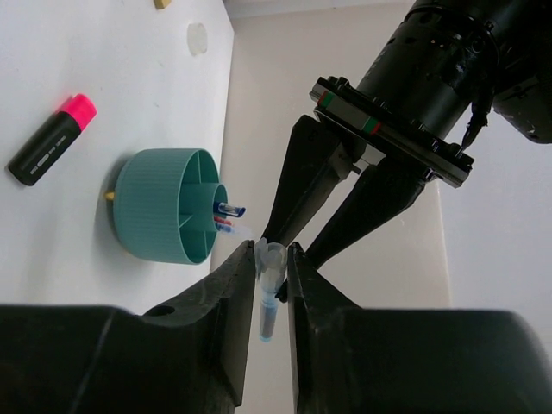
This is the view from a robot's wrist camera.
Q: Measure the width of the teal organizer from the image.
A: 0.110m
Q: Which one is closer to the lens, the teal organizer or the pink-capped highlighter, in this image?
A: the pink-capped highlighter
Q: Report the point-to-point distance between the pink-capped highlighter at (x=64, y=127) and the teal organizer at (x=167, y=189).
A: 0.112m
